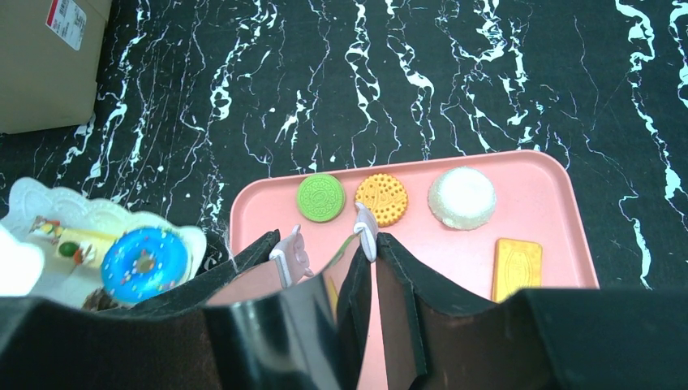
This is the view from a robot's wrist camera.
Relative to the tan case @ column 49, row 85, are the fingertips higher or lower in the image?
lower
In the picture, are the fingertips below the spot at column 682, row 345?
no
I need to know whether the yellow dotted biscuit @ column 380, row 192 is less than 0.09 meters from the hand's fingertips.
no
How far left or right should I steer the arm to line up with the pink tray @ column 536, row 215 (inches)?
right: 6.9 inches
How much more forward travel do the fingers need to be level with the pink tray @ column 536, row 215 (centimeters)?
10.0 centimeters
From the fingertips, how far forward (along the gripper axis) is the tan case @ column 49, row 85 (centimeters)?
23.0 centimeters
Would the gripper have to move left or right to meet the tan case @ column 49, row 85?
left
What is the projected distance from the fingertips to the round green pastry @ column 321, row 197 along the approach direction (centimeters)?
12.8 centimeters
